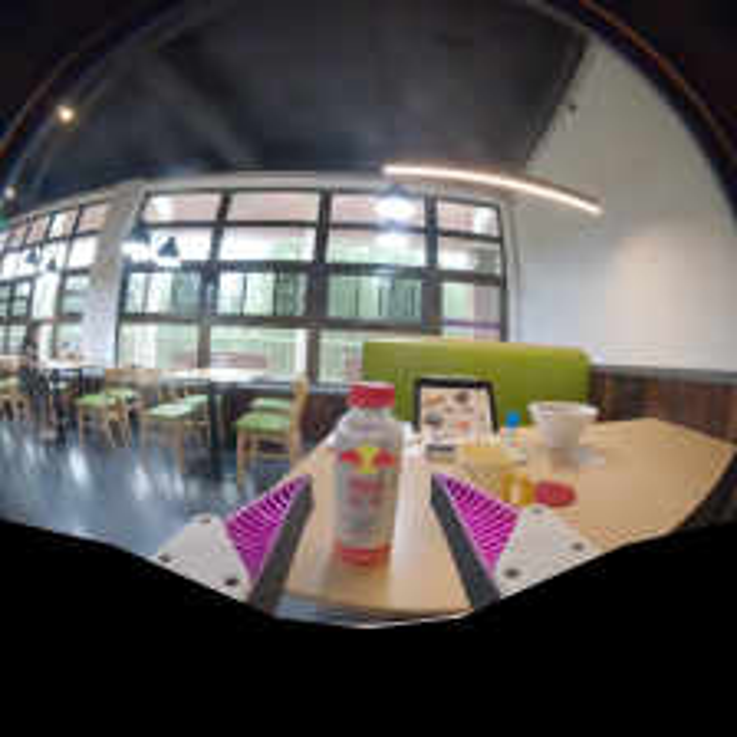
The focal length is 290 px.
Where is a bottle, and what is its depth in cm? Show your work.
Pixel: (366, 482)
Edges: (333, 473), (399, 473)
Apparent size = 399 - 333 = 66 px
Physical size ≈ 6.1 cm
Depth = focal length * physical size / apparent size = 290 * 6.1 / 66 = 26.8 cm
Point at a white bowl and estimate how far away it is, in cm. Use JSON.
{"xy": [560, 426], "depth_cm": 57.7}
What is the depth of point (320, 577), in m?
0.229
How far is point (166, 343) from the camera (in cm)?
287.6
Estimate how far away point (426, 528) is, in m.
0.336
